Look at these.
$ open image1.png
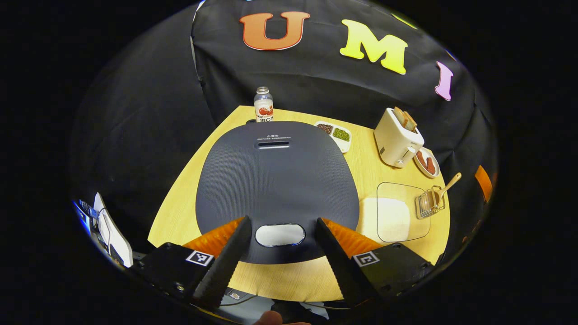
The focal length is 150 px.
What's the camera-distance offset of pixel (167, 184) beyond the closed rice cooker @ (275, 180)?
~48.2 centimetres
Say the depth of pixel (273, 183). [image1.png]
~16.2 centimetres
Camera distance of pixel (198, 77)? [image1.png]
~52.5 centimetres
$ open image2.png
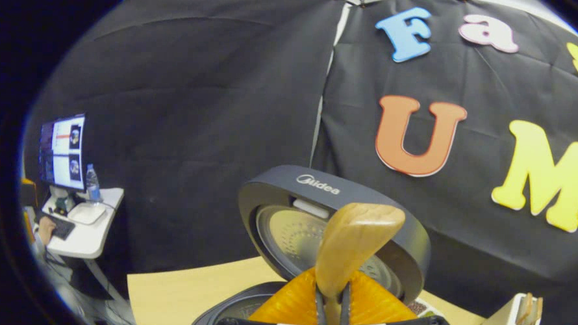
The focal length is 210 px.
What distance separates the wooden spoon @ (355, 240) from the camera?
~8.5 centimetres
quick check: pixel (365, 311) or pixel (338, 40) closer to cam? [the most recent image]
pixel (365, 311)
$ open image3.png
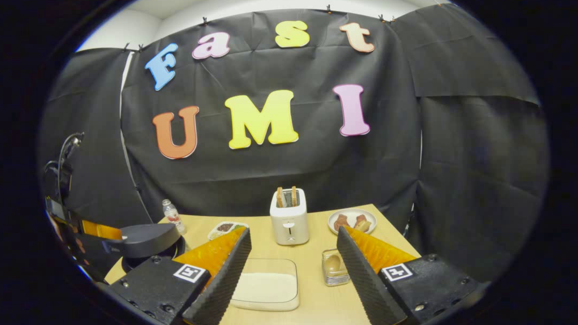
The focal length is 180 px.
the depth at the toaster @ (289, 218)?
~53.1 centimetres
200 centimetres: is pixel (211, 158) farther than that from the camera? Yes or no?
no
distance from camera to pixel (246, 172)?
~86.6 centimetres
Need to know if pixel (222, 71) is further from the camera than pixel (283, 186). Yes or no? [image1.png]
yes
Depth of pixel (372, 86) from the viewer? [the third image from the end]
~48.5 centimetres
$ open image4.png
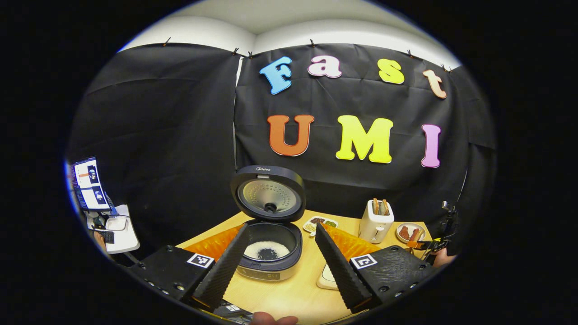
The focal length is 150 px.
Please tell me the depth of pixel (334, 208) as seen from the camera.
~84.2 centimetres
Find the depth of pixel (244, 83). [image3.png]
~80.2 centimetres
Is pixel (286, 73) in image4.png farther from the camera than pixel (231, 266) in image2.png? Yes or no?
yes
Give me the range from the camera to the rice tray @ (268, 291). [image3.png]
~32.5 centimetres
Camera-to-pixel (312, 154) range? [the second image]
~95.3 centimetres
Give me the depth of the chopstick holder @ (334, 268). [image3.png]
~35.3 centimetres
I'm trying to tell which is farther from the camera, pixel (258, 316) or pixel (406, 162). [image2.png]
pixel (406, 162)
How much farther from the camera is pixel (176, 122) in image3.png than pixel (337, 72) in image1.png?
29.6 centimetres
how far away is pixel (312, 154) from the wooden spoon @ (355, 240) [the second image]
~87.6 centimetres
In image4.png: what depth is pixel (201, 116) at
~77.1 centimetres
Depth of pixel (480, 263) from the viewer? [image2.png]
~35.2 centimetres
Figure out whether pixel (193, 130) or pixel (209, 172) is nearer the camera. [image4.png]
pixel (193, 130)
